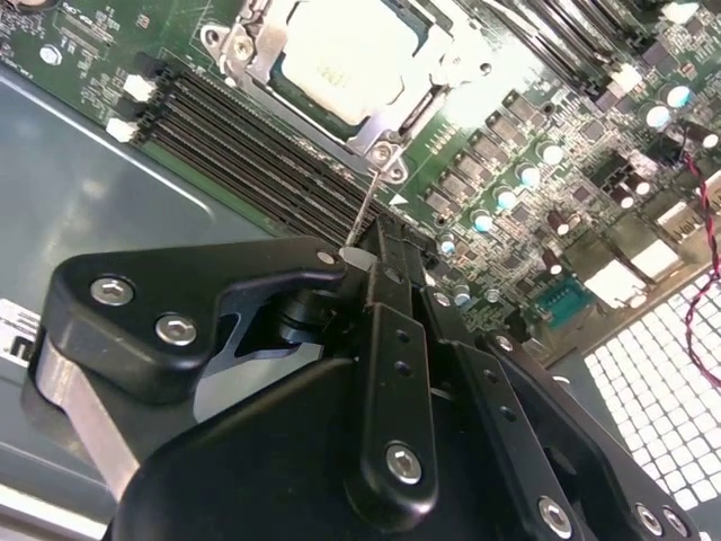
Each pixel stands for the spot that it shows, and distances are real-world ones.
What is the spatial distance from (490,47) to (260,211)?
12.2 cm

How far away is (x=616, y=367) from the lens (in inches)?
7.51

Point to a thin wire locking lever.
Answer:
(361,214)

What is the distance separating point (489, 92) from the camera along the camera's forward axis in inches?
7.16

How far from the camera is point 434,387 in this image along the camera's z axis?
0.099 meters

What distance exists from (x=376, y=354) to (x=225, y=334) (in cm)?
3.2

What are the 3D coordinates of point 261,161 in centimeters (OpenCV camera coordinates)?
(-4.3, -4.8, 20.1)

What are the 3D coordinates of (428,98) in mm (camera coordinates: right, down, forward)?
(28, -69, 180)

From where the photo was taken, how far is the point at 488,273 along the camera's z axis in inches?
9.00

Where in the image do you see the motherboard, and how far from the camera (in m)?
[530, 125], 0.188 m

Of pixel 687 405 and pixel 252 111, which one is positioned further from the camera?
pixel 252 111

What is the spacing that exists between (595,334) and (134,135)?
22.3cm

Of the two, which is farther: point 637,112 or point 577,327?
point 577,327

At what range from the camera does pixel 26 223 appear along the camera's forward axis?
0.709ft

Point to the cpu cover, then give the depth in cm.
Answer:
(377, 129), 18.6 cm

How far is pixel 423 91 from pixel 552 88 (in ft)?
0.174

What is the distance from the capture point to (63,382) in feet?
0.230

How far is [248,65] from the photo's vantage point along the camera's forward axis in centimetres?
17.6

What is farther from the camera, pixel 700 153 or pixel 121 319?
pixel 700 153

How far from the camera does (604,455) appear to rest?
0.291ft
